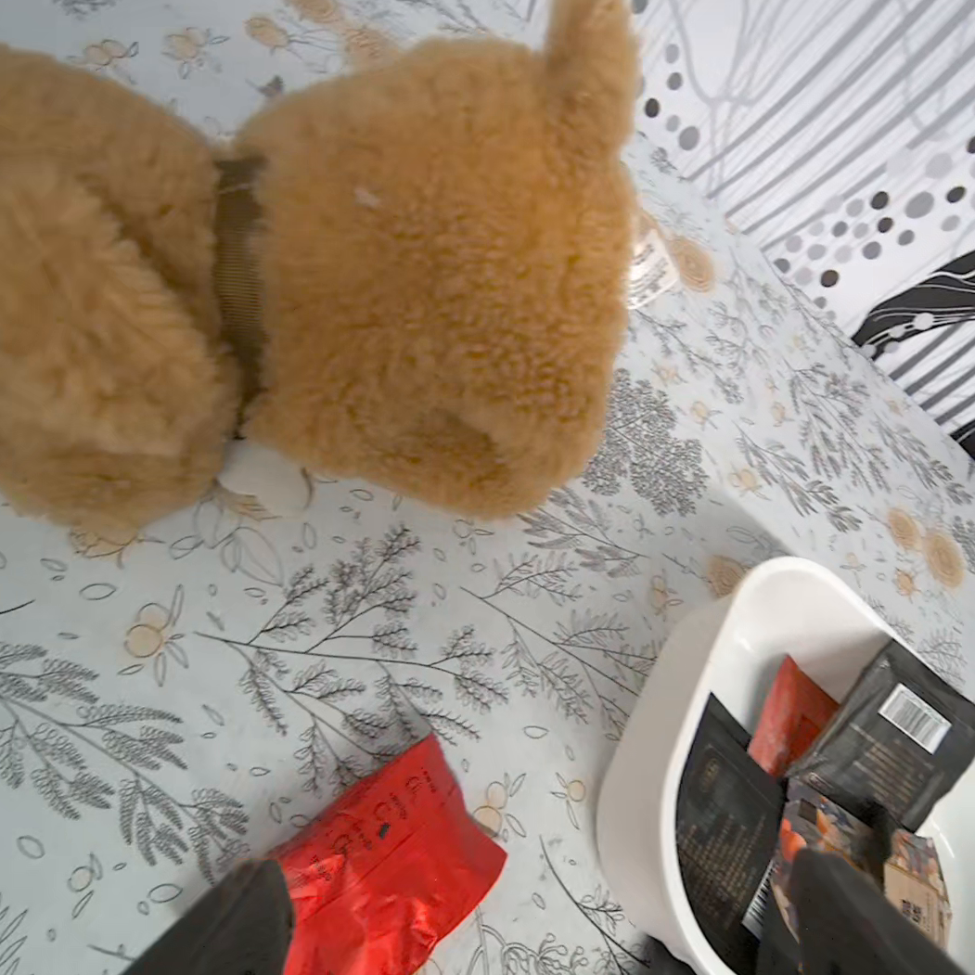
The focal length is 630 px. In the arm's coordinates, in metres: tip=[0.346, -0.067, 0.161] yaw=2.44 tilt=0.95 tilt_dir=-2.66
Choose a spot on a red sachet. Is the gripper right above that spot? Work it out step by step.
Red sachet: at (390, 869)
Where the gripper would land: (342, 840)
Error right in the picture ≈ 0.016 m
Error up in the picture ≈ -0.008 m
Picture right, in the arm's axes = (cos(yaw), sin(yaw)) = (cos(2.44), sin(2.44)) = (-0.764, 0.645)
Picture up, in the arm's axes = (-sin(yaw), cos(yaw)) = (-0.645, -0.764)
Move = error right · picture right + error up · picture up = 0.016 · (-0.764, 0.645) + (-0.008) · (-0.645, -0.764) = (-0.007, 0.016) m
New position = tip + move = (0.346, -0.067) + (-0.007, 0.016) = (0.339, -0.051) m
Length of the move = √((-0.007)² + 0.016²) = 0.017 m
Lined up (within 0.02 m)? 0.017 < 0.02, so yes
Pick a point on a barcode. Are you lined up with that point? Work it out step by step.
Barcode: at (909, 715)
Where the gripper would land: (342, 840)
Error right in the picture ≈ 0.244 m
Error up in the picture ≈ 0.044 m
Picture right, in the arm's axes = (cos(yaw), sin(yaw)) = (cos(2.44), sin(2.44)) = (-0.764, 0.645)
Picture up, in the arm's axes = (-sin(yaw), cos(yaw)) = (-0.645, -0.764)
Move = error right · picture right + error up · picture up = 0.244 · (-0.764, 0.645) + 0.044 · (-0.645, -0.764) = (-0.215, 0.124) m
New position = tip + move = (0.346, -0.067) + (-0.215, 0.124) = (0.131, 0.057) m
Length of the move = √((-0.215)² + 0.124²) = 0.248 m
Lined up (within 0.02 m)? 0.248 ≥ 0.02, so no
